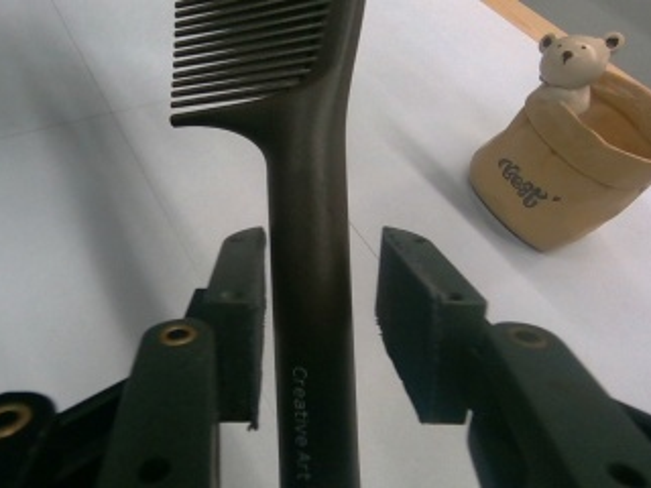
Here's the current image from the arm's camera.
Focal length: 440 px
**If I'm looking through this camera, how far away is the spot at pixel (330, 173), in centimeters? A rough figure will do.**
Roughly 9 centimeters from the viewpoint.

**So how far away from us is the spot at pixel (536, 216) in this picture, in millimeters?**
About 260 millimeters.

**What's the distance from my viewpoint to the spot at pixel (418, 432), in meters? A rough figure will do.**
Around 0.20 meters.

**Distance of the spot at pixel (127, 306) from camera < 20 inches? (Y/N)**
Y

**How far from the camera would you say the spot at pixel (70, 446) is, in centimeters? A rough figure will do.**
Maybe 6 centimeters.

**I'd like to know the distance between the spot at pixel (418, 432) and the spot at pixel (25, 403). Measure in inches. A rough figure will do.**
Best guess: 7 inches.

